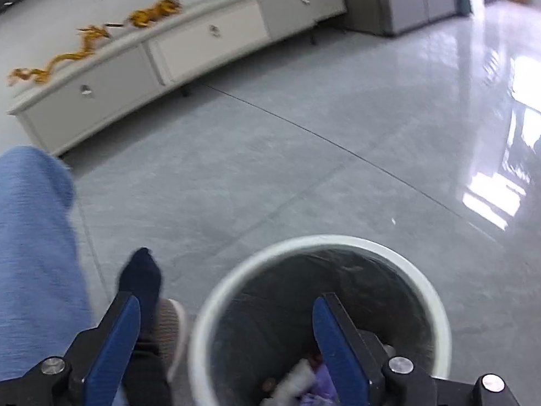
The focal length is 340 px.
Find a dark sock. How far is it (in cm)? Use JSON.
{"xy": [142, 275], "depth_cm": 57.7}
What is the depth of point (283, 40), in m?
1.849
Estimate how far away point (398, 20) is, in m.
1.489
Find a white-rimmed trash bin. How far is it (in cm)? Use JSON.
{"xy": [252, 333], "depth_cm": 40.1}
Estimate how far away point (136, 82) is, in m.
1.370
